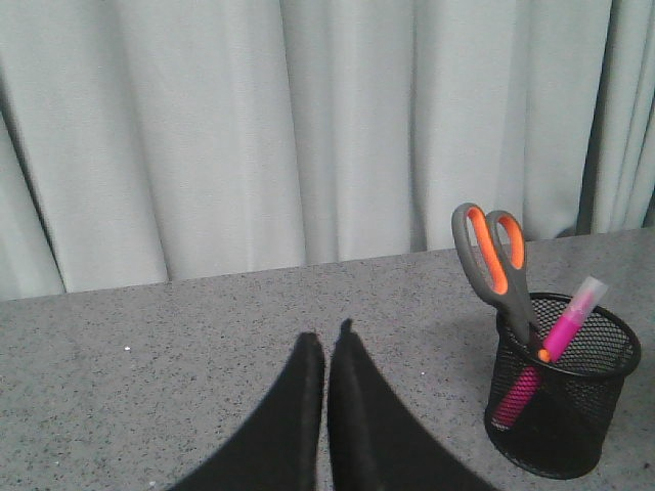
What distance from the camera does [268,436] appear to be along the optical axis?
7.2 cm

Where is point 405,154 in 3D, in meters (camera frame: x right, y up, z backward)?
(0.089, 0.081, -0.580)

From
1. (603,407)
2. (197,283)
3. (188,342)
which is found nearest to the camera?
(603,407)

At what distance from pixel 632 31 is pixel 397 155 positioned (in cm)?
29.5

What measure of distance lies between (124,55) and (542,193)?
20.55 inches

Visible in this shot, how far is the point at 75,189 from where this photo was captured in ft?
1.636

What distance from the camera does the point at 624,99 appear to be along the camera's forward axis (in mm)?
603

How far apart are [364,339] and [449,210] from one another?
0.212 metres

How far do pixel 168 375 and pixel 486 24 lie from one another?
1.465ft

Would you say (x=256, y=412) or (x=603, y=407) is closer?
(x=256, y=412)

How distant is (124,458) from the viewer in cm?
36.6

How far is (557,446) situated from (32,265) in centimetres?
50.7

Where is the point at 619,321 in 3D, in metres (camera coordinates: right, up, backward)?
(0.199, -0.066, -0.348)

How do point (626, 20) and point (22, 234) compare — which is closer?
point (22, 234)

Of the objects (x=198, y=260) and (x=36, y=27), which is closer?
(x=36, y=27)

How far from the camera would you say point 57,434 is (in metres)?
0.385

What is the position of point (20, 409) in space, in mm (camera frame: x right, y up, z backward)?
(-246, -148, -407)

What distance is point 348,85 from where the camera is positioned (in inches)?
20.42

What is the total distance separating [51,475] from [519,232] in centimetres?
37.7

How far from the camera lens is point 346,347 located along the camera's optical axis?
102mm

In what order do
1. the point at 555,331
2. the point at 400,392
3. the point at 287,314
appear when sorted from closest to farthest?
1. the point at 555,331
2. the point at 400,392
3. the point at 287,314

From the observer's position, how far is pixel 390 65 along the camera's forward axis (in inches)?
20.80

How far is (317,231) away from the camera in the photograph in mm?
604
